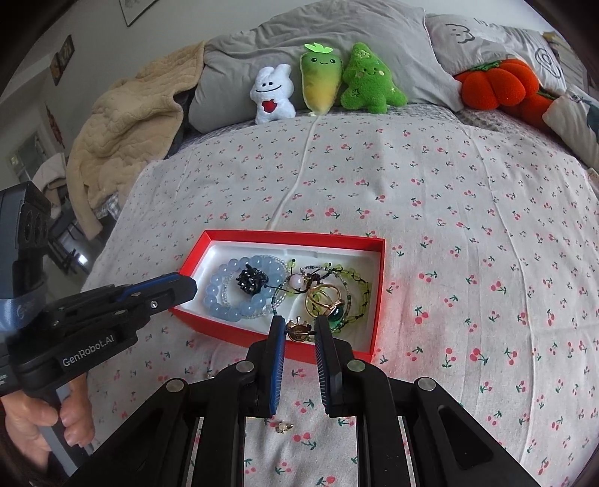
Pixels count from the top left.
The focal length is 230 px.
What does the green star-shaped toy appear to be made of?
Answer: It appears to be made of soft, plush fabric.
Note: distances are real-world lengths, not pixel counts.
So how far is the point at x=383, y=103 from the point at x=306, y=330?
Answer: 21.7 inches.
what is distance of the point at x=298, y=330 to the camera
Answer: 4.8 inches.
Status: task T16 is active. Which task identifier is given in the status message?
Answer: The task identifier given is T16.
Let me know how far beyond the point at x=383, y=103 the point at x=106, y=197 sits along the viewing direction.
Answer: 9.6 inches.
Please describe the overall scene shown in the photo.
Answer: The photo shows a bed with a white cover patterned with small red and green motifs, on which a red-rimmed box holding bracelets and other jewellery has been placed. Several plush toys and pillows are arranged at the far end of the bed. Black gripper jaws extend into the foreground, and a hand holding another black gripper device is visible at the left.
How much distance separates the camera from the point at x=239, y=397?
Answer: 2.4 inches.
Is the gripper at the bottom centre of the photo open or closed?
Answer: The gripper is open.
